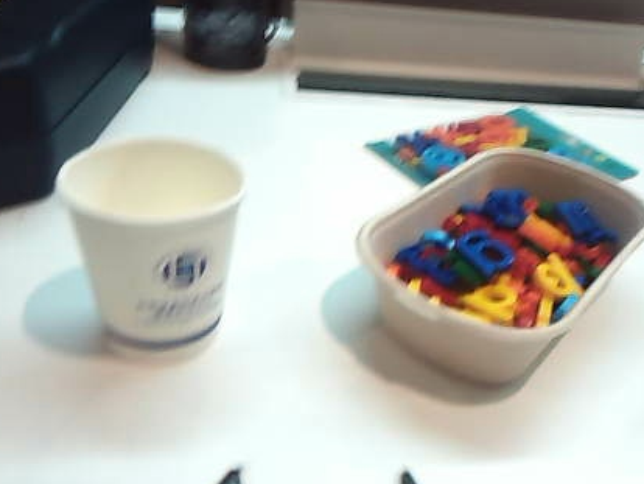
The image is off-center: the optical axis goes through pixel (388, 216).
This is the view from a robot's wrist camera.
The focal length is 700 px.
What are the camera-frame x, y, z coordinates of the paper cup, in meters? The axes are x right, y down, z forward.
(-0.090, 0.009, 0.275)
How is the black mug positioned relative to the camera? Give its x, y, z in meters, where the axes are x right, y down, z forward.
(-0.133, -0.183, 0.604)
